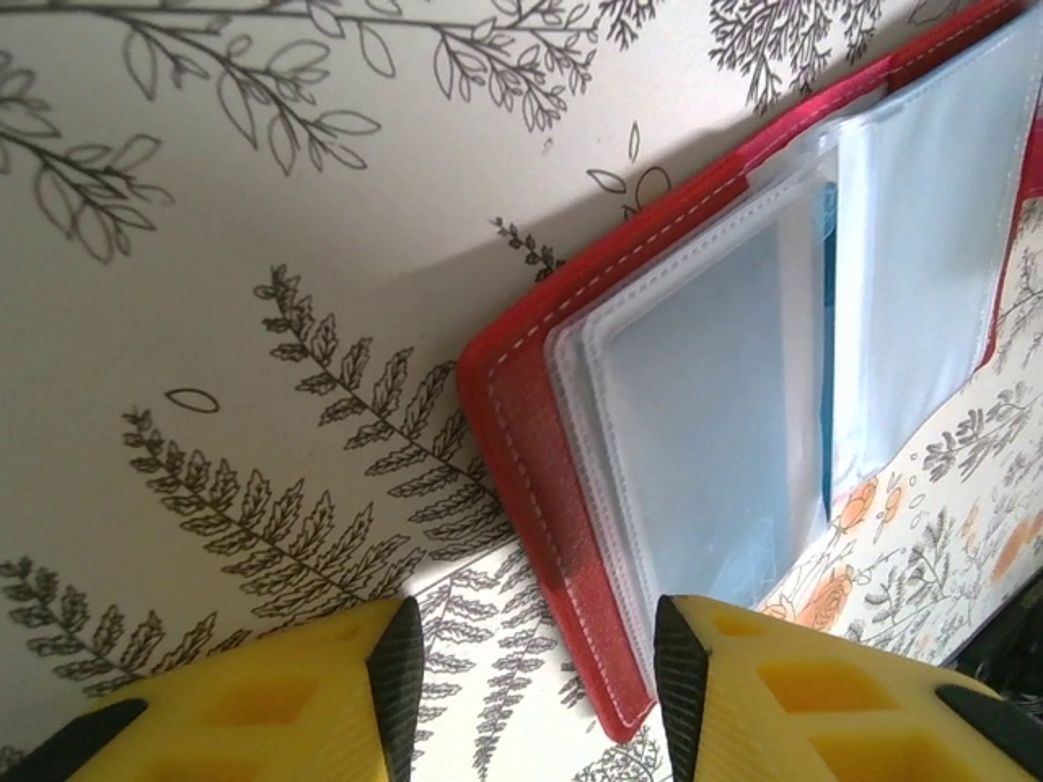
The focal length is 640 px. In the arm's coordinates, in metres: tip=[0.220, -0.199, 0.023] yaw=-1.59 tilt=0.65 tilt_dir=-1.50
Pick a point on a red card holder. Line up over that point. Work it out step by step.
Red card holder: at (506, 383)
Going straight down, the gripper lands at: (493, 582)
Error right in the image ≈ -0.001 m
Error up in the image ≈ 0.036 m
Image right, in the arm's axes = (cos(yaw), sin(yaw)) = (cos(-1.59), sin(-1.59)) = (-0.019, -1.000)
Image up, in the arm's axes = (-sin(yaw), cos(yaw)) = (1.000, -0.019)
Move = error right × image right + error up × image up = -0.001 × (-0.019, -1.000) + 0.036 × (1.000, -0.019) = (0.036, 0.000) m
Target = tip + move = (0.220, -0.199) + (0.036, 0.000) = (0.256, -0.199) m
Length of the move = √(0.036² + 0.000²) = 0.036 m
Lined up already (within 0.02 m)? 0.036 ≥ 0.02, so no
